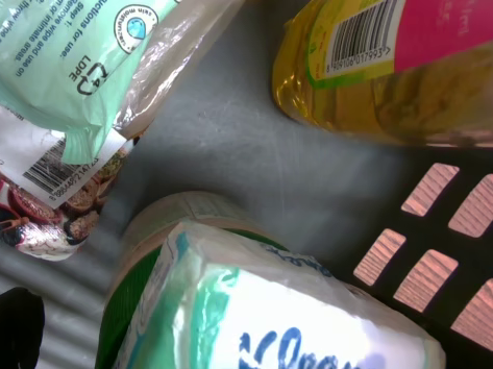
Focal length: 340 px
Query: After going 3 cm forward, am I still short of the soft teal plastic packet at <43, 55>? (yes/no)
Result: no
Query: After going 3 cm forward, am I still short of the bottle at <401, 71>? (yes/no)
Result: no
Query: State whether the bottle at <401, 71> appears left or right of the gripper.
Result: The bottle at <401, 71>? right.
Query: In the gripper's frame of reference, is the bottle at <401, 71> up or down from the jaws' axis, and how much, in cm?
Result: 6.2 cm up in the wrist view.
Query: need to line up on the soft teal plastic packet at <43, 55>, how much each way
Measure in cm.
Result: Roughly 3.8 cm left and 6.5 cm up.
